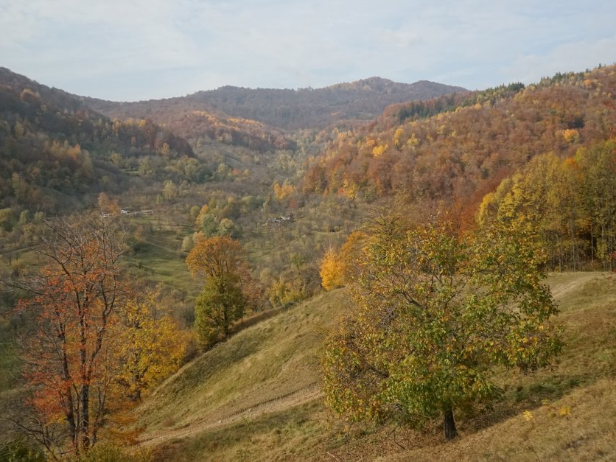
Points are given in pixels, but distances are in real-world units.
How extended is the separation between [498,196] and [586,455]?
2391 inches

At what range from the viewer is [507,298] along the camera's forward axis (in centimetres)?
1281

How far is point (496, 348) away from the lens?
1238 centimetres

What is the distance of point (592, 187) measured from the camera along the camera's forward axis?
1850 inches

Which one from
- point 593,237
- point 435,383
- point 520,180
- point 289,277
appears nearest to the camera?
point 435,383

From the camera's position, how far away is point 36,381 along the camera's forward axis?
2057 centimetres

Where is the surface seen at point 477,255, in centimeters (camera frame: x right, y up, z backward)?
(602, -87, -1365)

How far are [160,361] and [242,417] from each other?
66.7 feet

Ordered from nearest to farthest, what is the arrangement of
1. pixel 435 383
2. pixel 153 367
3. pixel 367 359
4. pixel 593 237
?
pixel 435 383, pixel 367 359, pixel 153 367, pixel 593 237

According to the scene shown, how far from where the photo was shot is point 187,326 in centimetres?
6878

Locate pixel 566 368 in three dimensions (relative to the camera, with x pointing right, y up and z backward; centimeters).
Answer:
(1160, -617, -1730)

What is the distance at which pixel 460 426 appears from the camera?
1592 centimetres

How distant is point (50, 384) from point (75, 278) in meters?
5.72

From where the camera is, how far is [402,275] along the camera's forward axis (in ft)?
47.4

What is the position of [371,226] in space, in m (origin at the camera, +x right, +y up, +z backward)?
(7.52, 0.49, -45.52)

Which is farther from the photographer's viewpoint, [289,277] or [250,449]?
[289,277]

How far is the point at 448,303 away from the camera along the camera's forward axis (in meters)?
13.6

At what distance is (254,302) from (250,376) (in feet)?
120

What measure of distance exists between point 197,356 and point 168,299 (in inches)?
1090

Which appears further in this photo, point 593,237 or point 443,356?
point 593,237

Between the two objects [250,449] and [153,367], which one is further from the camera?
[153,367]

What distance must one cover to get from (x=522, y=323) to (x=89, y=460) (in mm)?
18561

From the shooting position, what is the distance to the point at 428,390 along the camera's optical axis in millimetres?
12560
